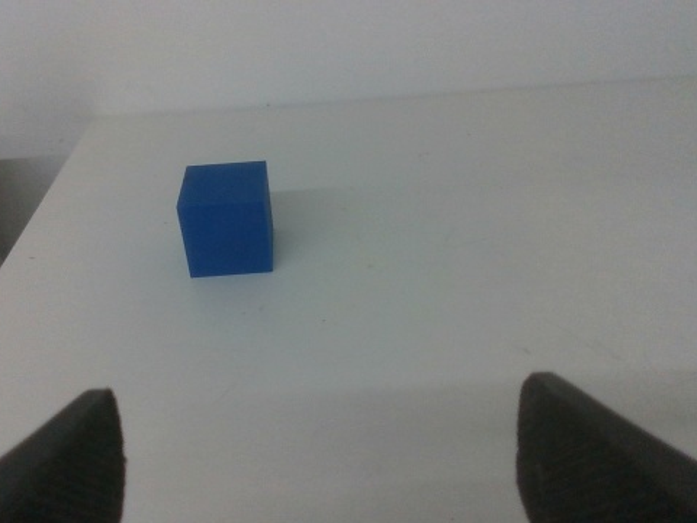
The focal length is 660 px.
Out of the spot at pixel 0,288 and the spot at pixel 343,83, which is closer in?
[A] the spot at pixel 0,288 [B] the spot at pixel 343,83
[A]
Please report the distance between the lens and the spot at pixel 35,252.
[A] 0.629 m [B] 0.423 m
[B]
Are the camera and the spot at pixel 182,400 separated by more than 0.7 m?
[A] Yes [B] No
[B]
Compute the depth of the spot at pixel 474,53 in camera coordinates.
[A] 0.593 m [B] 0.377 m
[A]
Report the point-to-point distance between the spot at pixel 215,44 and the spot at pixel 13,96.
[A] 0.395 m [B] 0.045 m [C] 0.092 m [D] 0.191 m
[D]
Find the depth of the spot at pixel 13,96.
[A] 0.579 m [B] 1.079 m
[A]
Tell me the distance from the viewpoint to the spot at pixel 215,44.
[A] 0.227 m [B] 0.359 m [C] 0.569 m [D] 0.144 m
[C]
